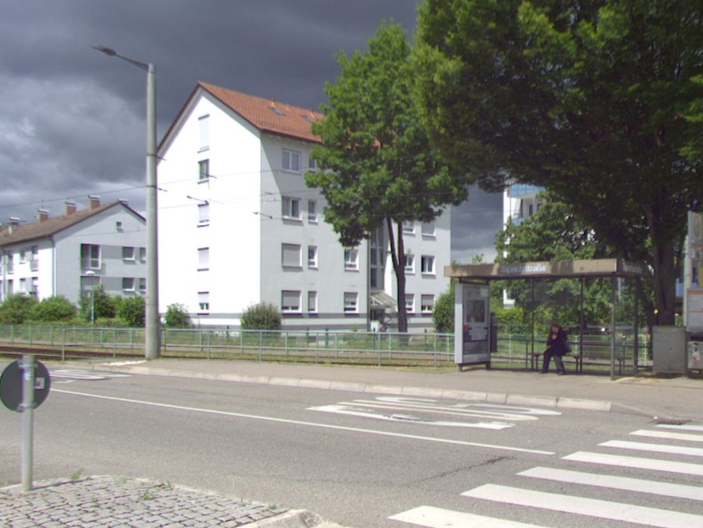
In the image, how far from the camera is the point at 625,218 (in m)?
15.4

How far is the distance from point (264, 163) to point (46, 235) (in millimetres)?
30771

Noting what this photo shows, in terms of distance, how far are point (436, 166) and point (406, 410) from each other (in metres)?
20.1

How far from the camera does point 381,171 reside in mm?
30154

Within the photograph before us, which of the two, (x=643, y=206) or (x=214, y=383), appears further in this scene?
(x=214, y=383)

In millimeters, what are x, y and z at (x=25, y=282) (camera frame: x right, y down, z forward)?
(-29688, 1716, 68054)

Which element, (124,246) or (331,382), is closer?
(331,382)

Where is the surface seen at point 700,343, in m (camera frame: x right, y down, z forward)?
(7.19, 1.57, 13.97)

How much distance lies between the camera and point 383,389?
47.0ft

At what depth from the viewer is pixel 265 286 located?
136ft

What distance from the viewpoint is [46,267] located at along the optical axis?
64.0 meters

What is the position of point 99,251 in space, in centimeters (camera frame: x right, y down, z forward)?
(-2216, -96, 6531)

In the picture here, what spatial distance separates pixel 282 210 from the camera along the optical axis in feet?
141

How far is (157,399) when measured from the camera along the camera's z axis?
13736 millimetres

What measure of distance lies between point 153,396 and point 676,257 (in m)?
11.8

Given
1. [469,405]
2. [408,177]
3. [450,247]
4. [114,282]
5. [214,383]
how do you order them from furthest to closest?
[114,282] → [450,247] → [408,177] → [214,383] → [469,405]

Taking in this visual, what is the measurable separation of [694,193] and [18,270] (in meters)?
66.9

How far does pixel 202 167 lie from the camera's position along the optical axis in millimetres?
46451

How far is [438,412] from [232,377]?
777 cm

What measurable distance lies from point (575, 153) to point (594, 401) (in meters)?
5.80

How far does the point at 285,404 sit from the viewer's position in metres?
12.8

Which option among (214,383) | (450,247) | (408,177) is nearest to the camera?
(214,383)

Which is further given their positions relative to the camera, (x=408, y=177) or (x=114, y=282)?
(x=114, y=282)
